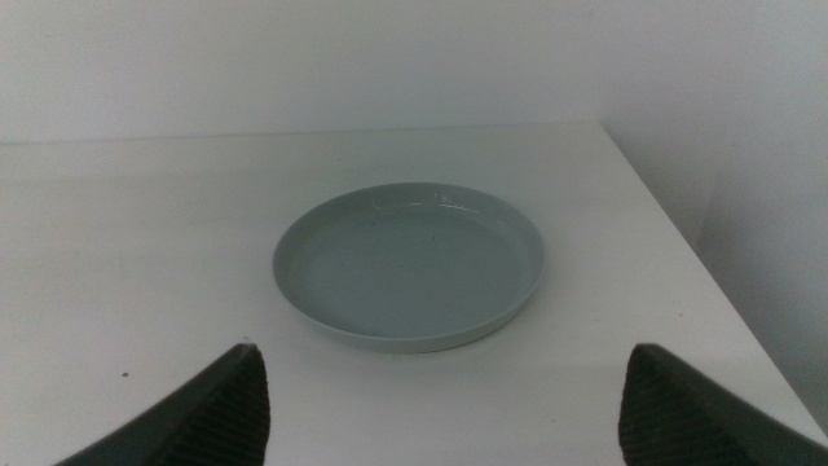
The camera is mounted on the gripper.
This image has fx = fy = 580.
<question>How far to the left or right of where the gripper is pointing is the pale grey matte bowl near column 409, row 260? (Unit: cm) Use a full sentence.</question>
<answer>Lining my fingers up with the pale grey matte bowl near column 409, row 260 takes a sideways move of 1.1 centimetres left.</answer>
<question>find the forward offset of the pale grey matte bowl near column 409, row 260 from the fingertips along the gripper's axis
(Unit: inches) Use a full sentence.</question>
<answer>The axial distance from the jaws to the pale grey matte bowl near column 409, row 260 is 11.0 inches.</answer>
